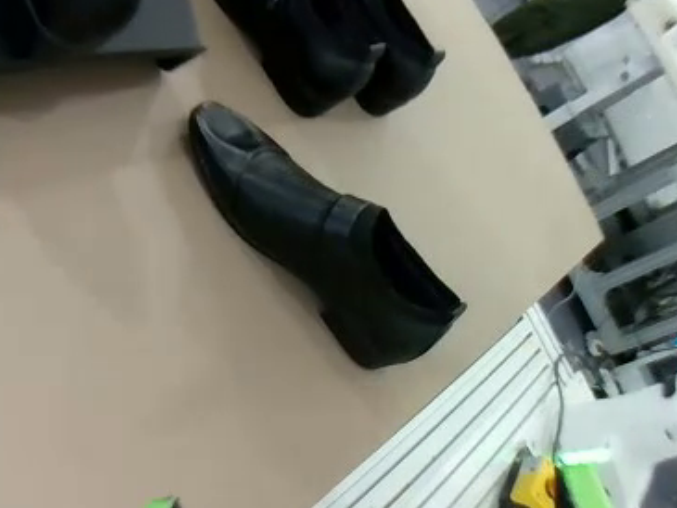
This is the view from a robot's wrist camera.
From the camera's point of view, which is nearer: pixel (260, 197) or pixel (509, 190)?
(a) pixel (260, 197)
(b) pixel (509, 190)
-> a
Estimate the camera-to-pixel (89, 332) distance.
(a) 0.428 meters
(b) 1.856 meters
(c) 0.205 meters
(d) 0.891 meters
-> a
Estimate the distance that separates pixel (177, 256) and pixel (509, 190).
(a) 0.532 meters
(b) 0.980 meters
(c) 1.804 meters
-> a
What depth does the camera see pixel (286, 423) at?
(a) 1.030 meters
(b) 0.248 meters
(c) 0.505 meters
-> c
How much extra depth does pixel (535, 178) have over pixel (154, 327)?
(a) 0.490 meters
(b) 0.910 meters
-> a
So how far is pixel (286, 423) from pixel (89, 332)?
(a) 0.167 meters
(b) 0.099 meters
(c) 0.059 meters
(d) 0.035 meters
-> a
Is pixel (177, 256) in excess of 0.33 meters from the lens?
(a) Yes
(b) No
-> a
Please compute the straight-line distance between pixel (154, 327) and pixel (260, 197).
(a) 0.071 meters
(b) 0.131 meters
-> b
